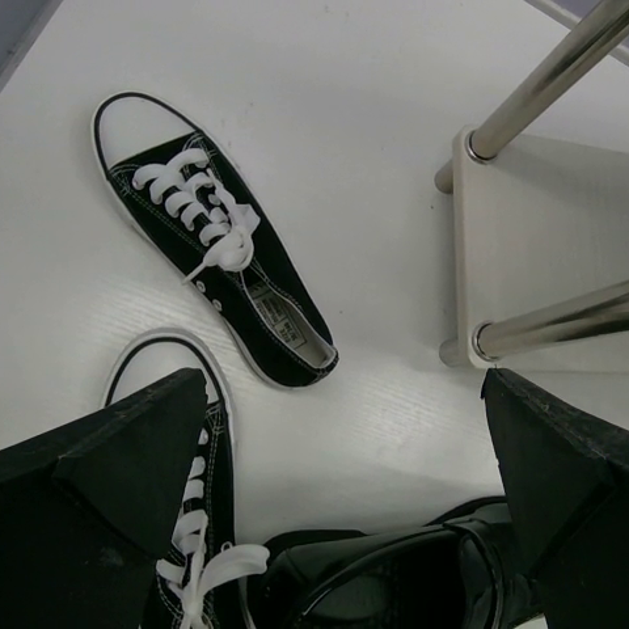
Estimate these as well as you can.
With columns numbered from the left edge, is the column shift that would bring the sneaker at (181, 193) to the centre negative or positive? positive
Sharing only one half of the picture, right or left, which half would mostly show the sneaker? left
